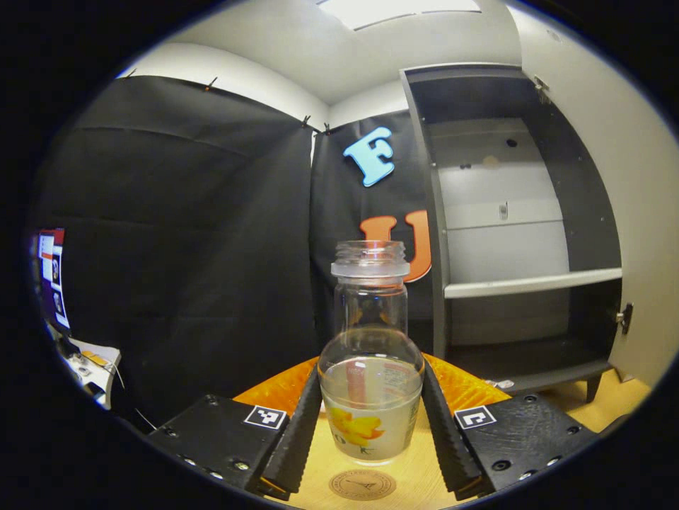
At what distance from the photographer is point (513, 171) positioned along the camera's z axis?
47.2 centimetres

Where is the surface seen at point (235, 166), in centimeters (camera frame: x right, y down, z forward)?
(-44.8, -41.0, 81.4)

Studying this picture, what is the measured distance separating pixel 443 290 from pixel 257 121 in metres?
1.146

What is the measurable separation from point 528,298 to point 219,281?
959 mm

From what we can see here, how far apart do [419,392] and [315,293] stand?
0.913m

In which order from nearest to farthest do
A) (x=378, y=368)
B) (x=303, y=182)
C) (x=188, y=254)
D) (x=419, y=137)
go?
(x=378, y=368)
(x=419, y=137)
(x=188, y=254)
(x=303, y=182)

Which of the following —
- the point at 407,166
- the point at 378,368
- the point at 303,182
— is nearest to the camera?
the point at 378,368

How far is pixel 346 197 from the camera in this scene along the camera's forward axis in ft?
3.346

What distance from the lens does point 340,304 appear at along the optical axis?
0.363 ft

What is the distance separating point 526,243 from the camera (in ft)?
1.452

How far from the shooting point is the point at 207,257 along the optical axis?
721 mm

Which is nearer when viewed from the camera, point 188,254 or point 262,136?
point 188,254

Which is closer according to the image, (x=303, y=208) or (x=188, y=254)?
(x=188, y=254)

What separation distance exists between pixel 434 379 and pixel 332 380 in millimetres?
56

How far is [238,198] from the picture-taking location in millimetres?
819

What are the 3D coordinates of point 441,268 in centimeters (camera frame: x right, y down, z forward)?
(14.4, 2.1, 29.6)

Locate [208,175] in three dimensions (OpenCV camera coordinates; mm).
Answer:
(-528, -346, 730)

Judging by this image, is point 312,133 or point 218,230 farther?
point 312,133

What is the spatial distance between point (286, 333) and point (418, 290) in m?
0.547

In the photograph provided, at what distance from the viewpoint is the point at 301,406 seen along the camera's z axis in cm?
8.4

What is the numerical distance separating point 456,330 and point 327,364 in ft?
1.727

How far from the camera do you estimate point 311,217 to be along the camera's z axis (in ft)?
3.465

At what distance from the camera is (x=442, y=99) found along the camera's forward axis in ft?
1.493
